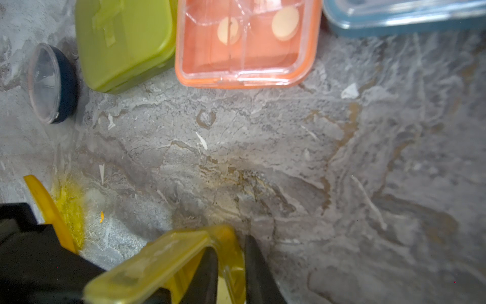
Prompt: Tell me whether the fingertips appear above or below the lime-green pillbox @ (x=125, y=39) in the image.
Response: below

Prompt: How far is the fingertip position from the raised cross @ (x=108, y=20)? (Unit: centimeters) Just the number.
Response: 15.5

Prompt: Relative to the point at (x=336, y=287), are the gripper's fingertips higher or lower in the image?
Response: higher

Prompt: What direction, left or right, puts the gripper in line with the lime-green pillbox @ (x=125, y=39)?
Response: left

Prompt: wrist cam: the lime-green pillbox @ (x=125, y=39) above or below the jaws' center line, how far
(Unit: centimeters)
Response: up 9.8

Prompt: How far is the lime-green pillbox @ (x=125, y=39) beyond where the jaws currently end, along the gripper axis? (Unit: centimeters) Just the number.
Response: 6.1

